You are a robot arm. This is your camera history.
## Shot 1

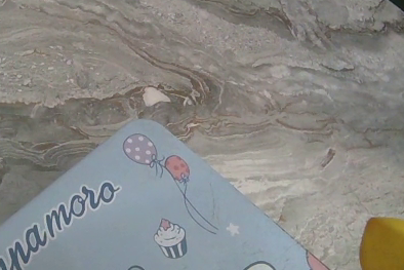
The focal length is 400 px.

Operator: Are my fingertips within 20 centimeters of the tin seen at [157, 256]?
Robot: Yes.
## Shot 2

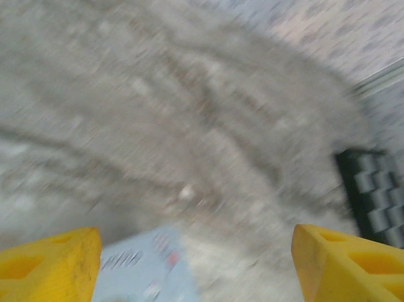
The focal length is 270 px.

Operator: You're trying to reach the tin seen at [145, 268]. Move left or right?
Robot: Left.
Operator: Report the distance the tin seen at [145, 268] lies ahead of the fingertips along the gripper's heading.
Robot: 10.0 centimeters.
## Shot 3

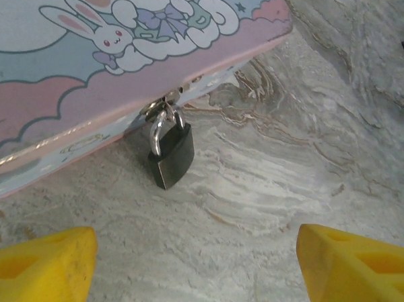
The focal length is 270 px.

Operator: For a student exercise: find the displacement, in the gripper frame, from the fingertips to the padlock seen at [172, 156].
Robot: Left 1.2 centimeters; up 0.4 centimeters; forward 5.5 centimeters.
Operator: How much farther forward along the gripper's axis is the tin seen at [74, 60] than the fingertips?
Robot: 1.6 centimeters.
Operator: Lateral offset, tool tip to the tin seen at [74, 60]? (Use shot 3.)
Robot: Left 3.8 centimeters.
